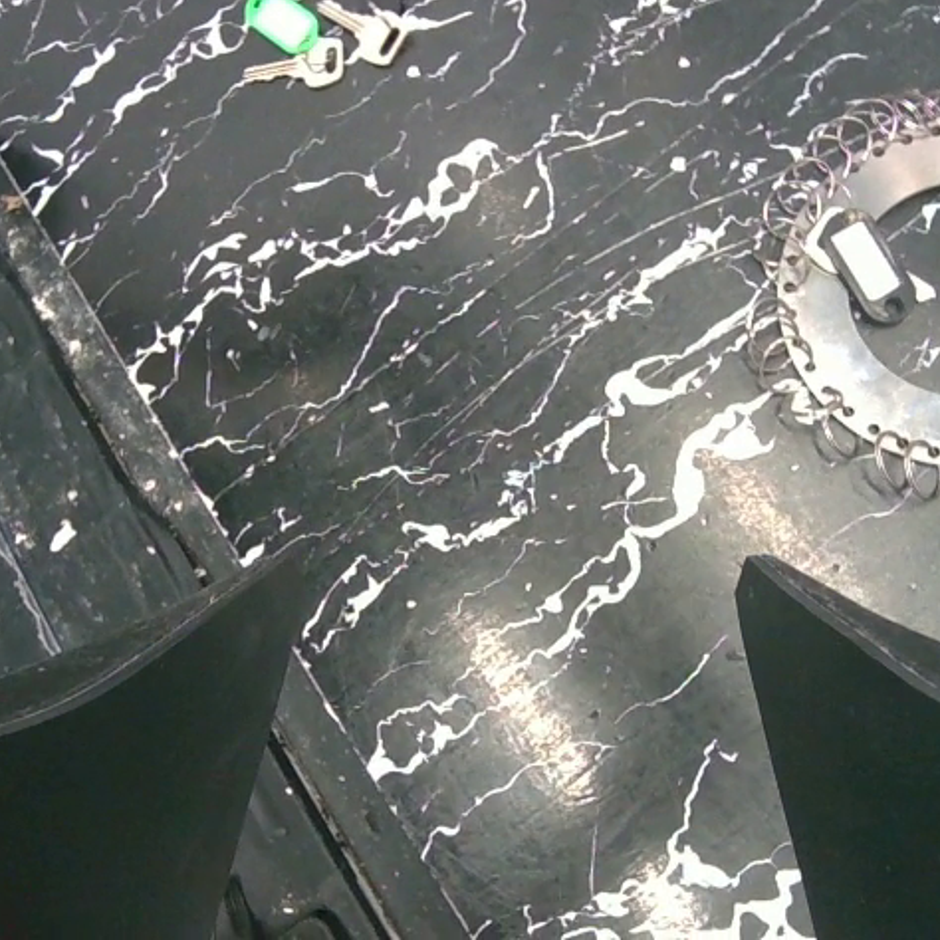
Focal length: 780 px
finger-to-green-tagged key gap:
35.0 cm
